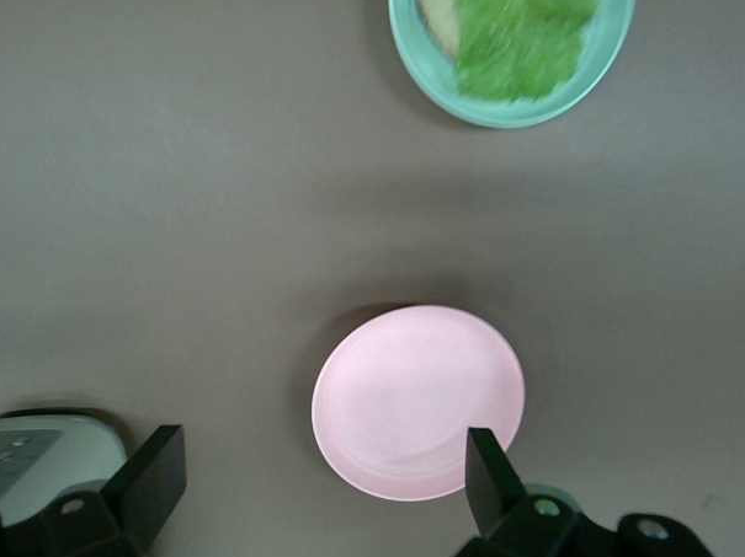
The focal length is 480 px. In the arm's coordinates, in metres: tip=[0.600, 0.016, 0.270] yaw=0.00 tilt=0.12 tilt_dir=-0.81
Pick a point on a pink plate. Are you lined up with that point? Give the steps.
Pink plate: at (418, 401)
Spot straight below the gripper: (318, 293)
Offset right in the picture: about 0.092 m
Offset up in the picture: about -0.111 m
Picture right, in the arm's axes = (cos(yaw), sin(yaw)) = (cos(0.00), sin(0.00)) = (1.000, 0.000)
Picture up, in the arm's axes = (-sin(yaw), cos(yaw)) = (0.000, 1.000)
Move = offset right * picture right + offset up * picture up = 0.092 * (1.000, 0.000) + (-0.111) * (0.000, 1.000) = (0.092, -0.111) m
Goal = tip + move = (0.600, 0.016) + (0.092, -0.111) = (0.692, -0.095) m
Length of the move = sqrt(0.092^2 + (-0.111)^2) = 0.144 m
Lined up (within 0.02 m)? 0.144 >= 0.02, so no
